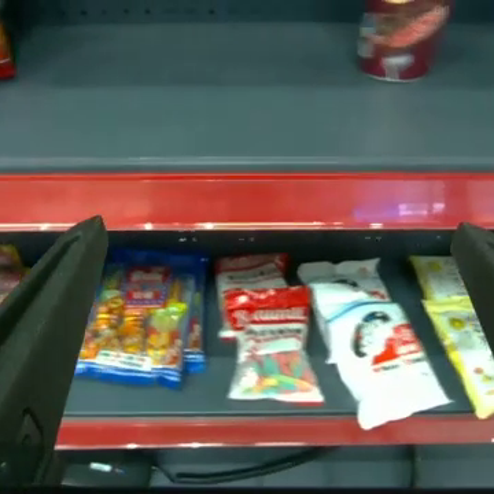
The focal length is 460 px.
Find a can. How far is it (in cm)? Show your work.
Location: (404, 22)
Endpoints: (358, 41), (437, 41)
Size in the image = 437 − 358 = 79 px
Real size ≈ 6.4 cm
Distance = focal length × real size ÷ size in the image = 460 × 6.4 ÷ 79 = 37.3 cm
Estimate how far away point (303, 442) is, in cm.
57.8
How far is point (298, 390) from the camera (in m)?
0.586
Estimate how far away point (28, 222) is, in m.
0.304
